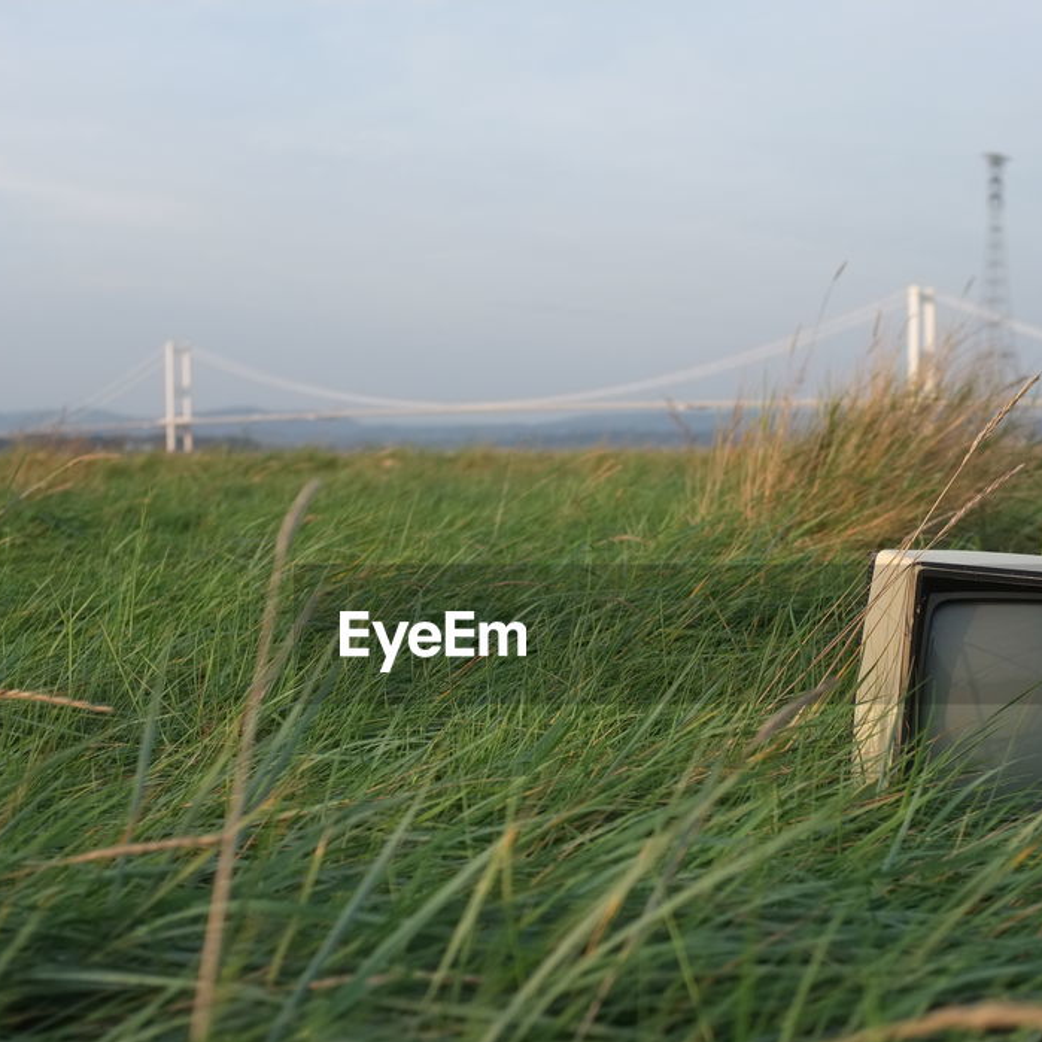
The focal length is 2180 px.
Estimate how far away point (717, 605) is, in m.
2.622
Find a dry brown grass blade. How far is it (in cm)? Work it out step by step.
Position in the image: (243, 765)
Endpoints: (193, 1041), (312, 479)
Span in pixels = √((312 − 193)² + (1041 − 479)²) = 574 px
Actual span ≈ 35.7 cm
Depth = focal length × actual span ÷ span in pixels = 2180 × 35.7 ÷ 574 = 135.6 cm
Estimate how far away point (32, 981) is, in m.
1.476
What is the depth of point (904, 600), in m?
2.054
